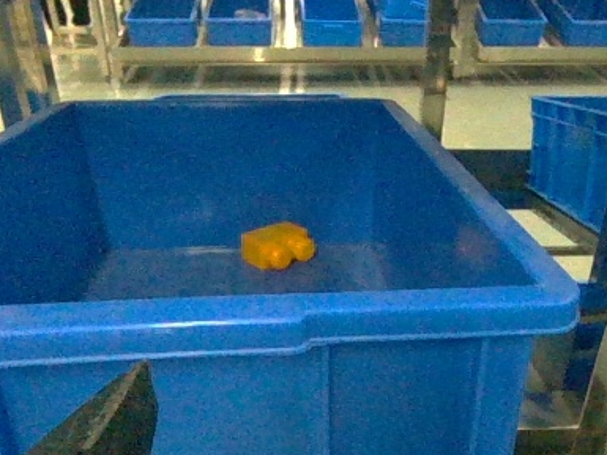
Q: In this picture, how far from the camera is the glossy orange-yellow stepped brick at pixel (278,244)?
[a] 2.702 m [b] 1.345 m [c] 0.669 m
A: c
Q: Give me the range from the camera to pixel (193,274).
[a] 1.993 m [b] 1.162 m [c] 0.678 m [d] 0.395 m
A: c
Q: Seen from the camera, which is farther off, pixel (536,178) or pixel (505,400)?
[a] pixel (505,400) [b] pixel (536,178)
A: b
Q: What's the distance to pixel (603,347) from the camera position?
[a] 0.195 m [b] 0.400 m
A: b
